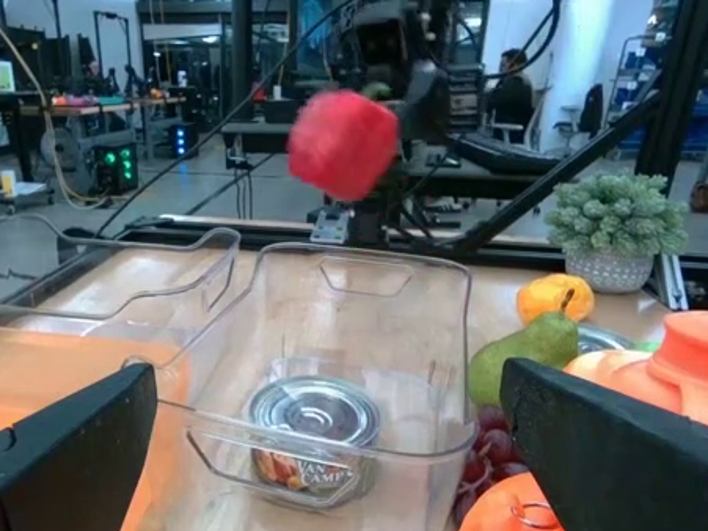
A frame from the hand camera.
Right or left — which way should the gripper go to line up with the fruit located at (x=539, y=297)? right
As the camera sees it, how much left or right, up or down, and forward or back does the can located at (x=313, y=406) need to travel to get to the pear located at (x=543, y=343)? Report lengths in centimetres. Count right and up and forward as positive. [15.2, 5.4, -5.1]
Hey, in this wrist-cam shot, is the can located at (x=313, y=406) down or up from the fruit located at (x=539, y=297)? down
